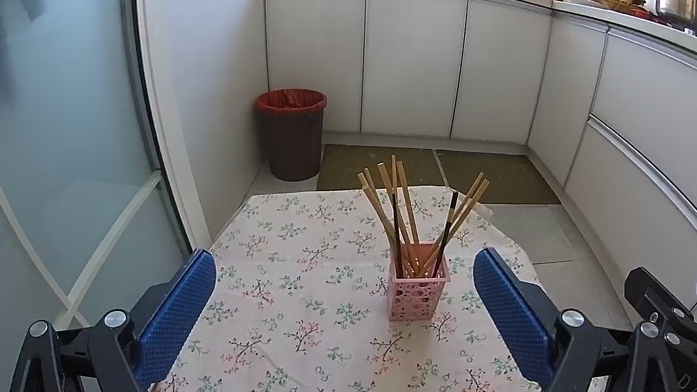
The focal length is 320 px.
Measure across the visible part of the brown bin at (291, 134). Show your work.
Physical size: about 37.2 cm
Edges: (282, 180), (292, 88)
Apparent size = sqrt((292 - 282)^2 + (180 - 88)^2) = 93 px
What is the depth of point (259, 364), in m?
0.358
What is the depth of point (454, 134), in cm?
138.3
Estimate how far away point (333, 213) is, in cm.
64.1
